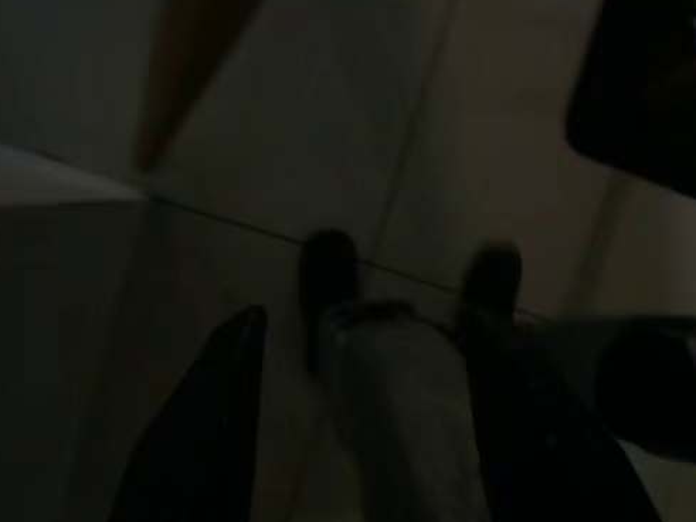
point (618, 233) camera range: 75.4cm
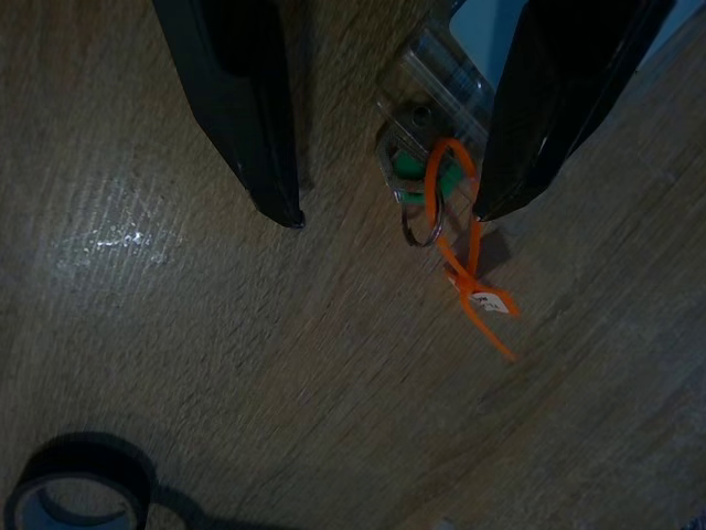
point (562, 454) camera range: 22.0cm
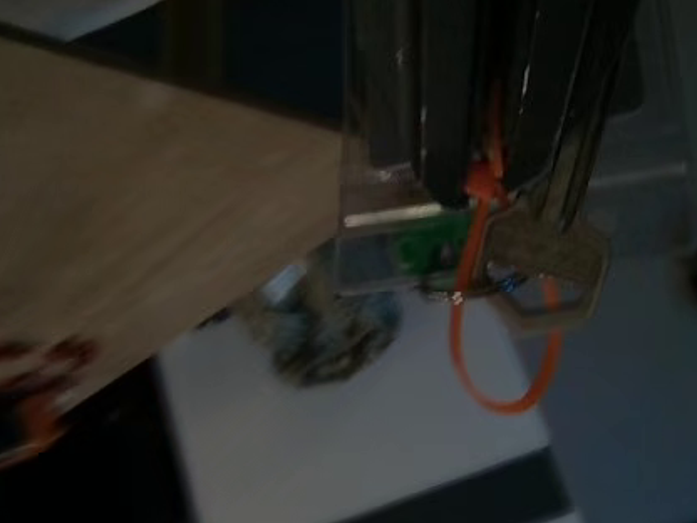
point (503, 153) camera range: 8.6cm
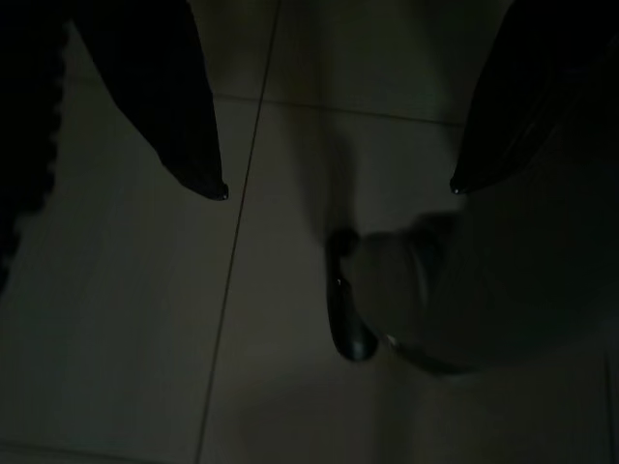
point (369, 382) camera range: 55.0cm
